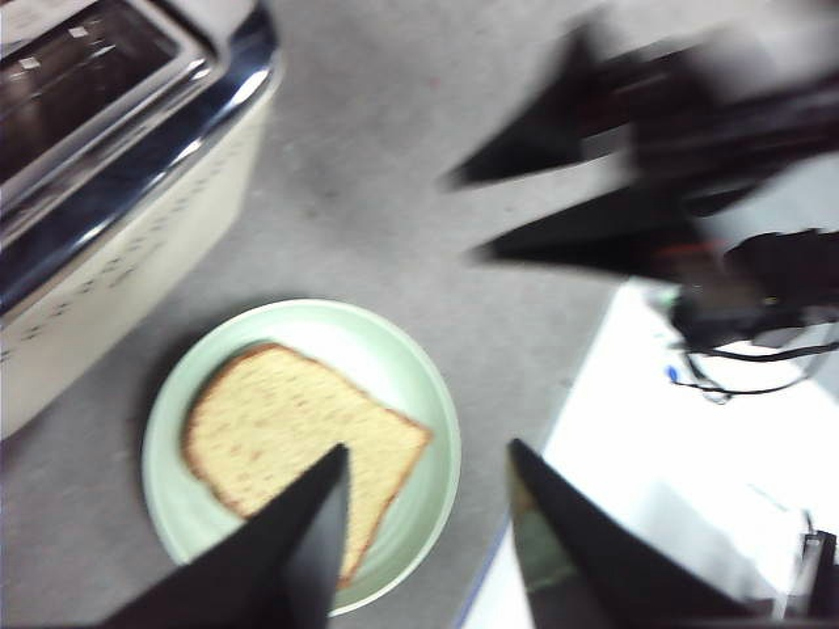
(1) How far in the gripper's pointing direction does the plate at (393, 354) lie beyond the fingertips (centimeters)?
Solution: Around 30.7 centimeters to go.
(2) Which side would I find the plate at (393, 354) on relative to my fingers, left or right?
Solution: Pretty sure it's left.
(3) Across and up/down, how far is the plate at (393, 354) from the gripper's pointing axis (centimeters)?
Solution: Move 2.8 centimeters to the left and 11.5 centimeters down.
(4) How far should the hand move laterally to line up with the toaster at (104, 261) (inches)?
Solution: Should be 5.2 inches to the left.
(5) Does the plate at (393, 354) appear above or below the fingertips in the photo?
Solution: In the photo, the plate at (393, 354) is above the fingertips.
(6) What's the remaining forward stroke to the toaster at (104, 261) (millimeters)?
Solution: Something like 130 millimeters.
